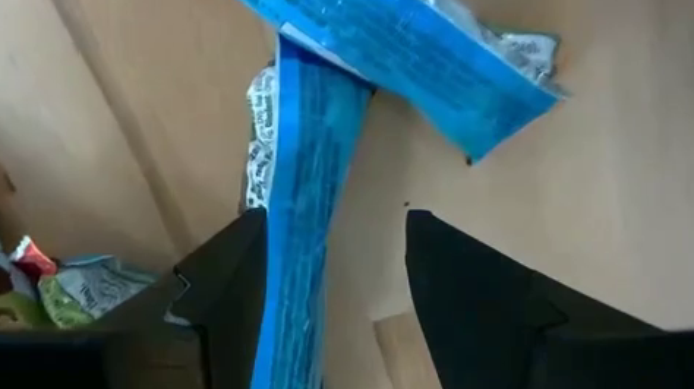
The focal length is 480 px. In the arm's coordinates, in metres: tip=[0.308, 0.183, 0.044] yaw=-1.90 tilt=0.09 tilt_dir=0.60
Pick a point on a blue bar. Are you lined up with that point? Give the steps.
Blue bar: pixel (300, 215)
Spot straight below the gripper: (337, 204)
Offset right in the picture ≈ -0.009 m
Offset up in the picture ≈ -0.001 m
Picture right, in the arm's axes = (cos(yaw), sin(yaw)) = (cos(-1.90), sin(-1.90)) = (-0.323, -0.946)
Picture up, in the arm's axes = (-sin(yaw), cos(yaw)) = (0.946, -0.323)
Move = offset right × picture right + offset up × picture up = -0.009 × (-0.323, -0.946) + (-0.001) × (0.946, -0.323) = (0.002, 0.009) m
Goal = tip + move = (0.308, 0.183) + (0.002, 0.009) = (0.310, 0.192) m
Length of the move = √(0.002² + 0.009²) = 0.009 m
Lined up (within 0.02 m)? 0.009 < 0.02, so yes
